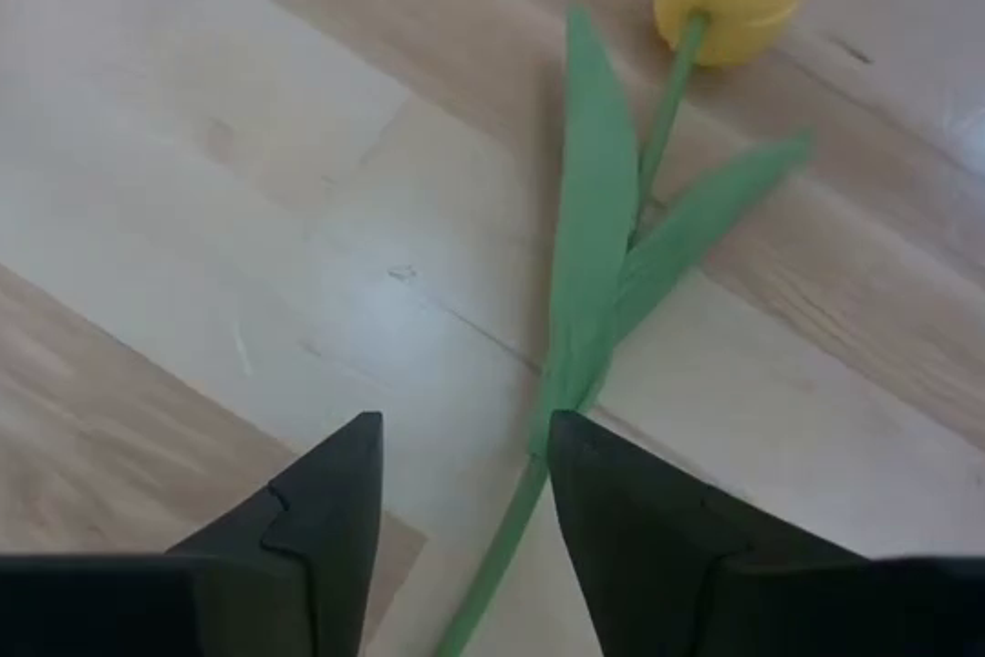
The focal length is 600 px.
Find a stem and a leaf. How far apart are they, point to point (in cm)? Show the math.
Stem: pixel (677, 83), depth ≈ 15.5 cm
Leaf: pixel (730, 188), depth ≈ 15.0 cm
Offset across the image ≈ 3.1 cm
Depth offset = 15.5 − 15.0 = 0.5 cm
Straight-line distance = √(offset across the image² + depth offset²) = √(3.1² + 0.5²) = 3.1 cm
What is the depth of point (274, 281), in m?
0.13
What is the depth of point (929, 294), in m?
0.15
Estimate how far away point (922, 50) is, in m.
0.18
